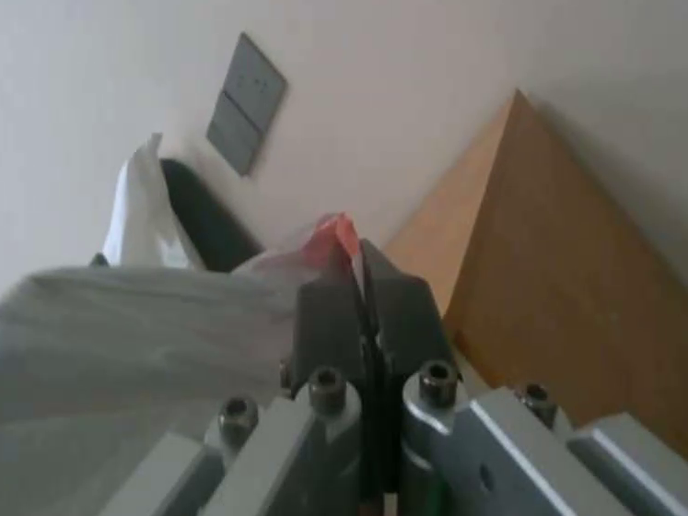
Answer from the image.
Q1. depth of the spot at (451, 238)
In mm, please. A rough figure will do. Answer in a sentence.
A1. The depth of the spot at (451, 238) is 403 mm.

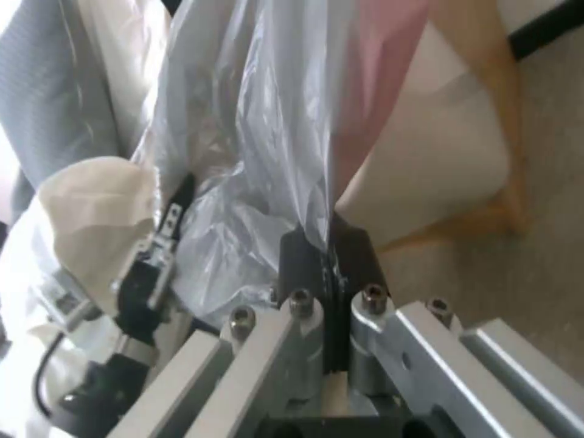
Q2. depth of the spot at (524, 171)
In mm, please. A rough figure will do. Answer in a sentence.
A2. The depth of the spot at (524, 171) is 543 mm.

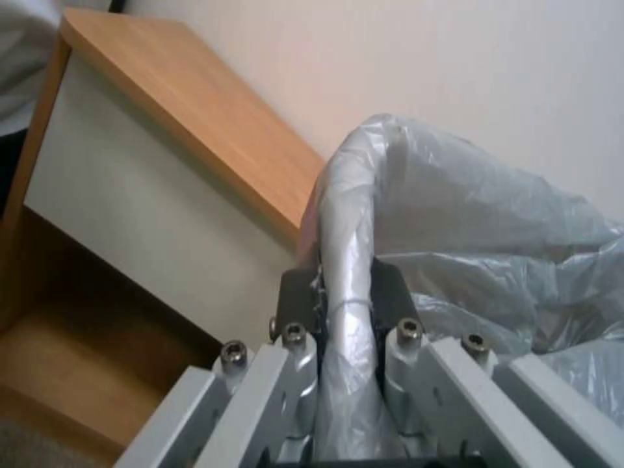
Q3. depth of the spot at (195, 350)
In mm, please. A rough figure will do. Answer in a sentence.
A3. The depth of the spot at (195, 350) is 655 mm.

